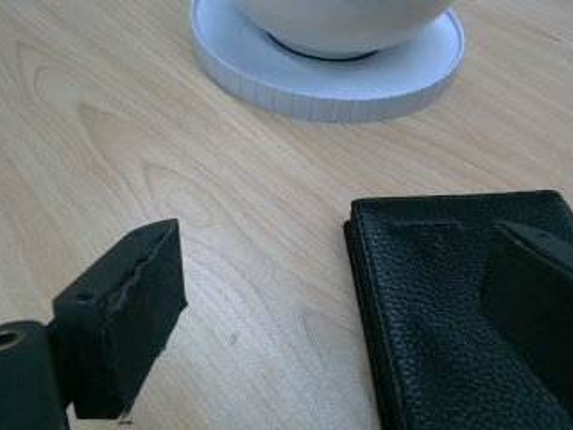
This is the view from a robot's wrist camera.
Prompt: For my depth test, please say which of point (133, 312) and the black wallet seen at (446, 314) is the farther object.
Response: black wallet seen at (446, 314)

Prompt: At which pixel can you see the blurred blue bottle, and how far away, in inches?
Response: No blurred blue bottle visible

